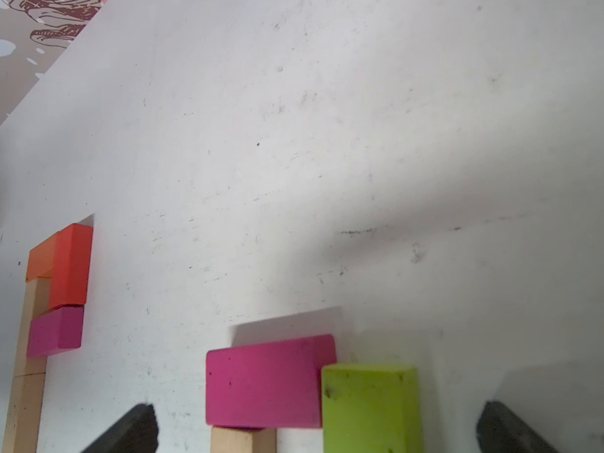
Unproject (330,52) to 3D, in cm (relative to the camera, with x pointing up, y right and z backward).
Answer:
(8.0, 1.5, -16.4)

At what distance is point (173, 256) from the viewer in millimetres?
209

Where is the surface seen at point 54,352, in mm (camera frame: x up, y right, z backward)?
(-90, -190, -260)

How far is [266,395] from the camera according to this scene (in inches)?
5.00

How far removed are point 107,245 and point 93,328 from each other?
5.8 centimetres

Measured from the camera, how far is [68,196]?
33.4cm

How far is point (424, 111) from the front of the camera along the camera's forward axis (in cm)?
12.8

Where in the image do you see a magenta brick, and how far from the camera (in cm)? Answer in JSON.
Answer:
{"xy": [268, 382], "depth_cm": 12.8}

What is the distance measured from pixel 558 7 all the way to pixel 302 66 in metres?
0.11

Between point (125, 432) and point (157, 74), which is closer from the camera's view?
point (125, 432)

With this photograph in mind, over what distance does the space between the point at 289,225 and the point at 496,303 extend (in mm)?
91

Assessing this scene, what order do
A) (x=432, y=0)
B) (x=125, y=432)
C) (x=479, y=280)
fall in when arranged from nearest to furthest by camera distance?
(x=125, y=432) < (x=479, y=280) < (x=432, y=0)

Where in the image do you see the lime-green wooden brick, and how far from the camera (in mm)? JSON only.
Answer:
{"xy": [369, 446], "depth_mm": 99}

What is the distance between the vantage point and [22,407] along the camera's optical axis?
266mm

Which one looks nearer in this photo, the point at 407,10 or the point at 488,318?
the point at 488,318

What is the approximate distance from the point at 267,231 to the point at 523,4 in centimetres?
13.2

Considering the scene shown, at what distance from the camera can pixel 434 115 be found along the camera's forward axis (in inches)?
4.93

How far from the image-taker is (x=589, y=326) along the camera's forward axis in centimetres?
8.6

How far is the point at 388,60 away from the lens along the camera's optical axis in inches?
5.61
